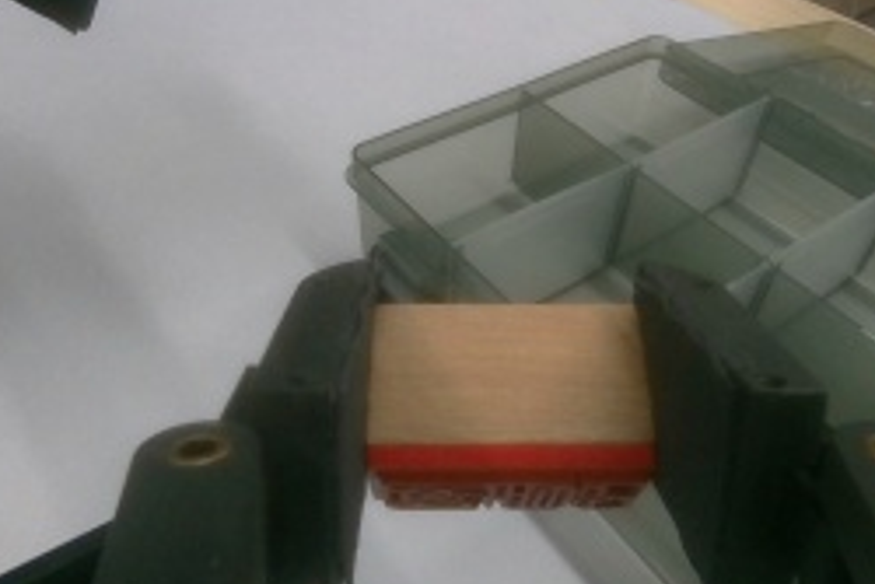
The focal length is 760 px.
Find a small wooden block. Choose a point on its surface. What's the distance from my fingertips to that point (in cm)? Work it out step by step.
Where the fingertips would meet: at (496, 328), depth ≈ 11.2 cm
Small wooden block: at (512, 421), depth ≈ 8.7 cm
Ahead = object depth - fingertip depth = 8.7 - 11.2 = -2.5 cm
Right of the fingertips ≈ 0.0 cm
Down from the fingertips ≈ 0.9 cm
Straight-line distance = √(ahead² + right² + down²) = √((-2.5)² + 0.0² + 0.9²) = 2.7 cm
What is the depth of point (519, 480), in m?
0.087
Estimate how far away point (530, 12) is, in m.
0.369
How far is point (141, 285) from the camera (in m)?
0.236
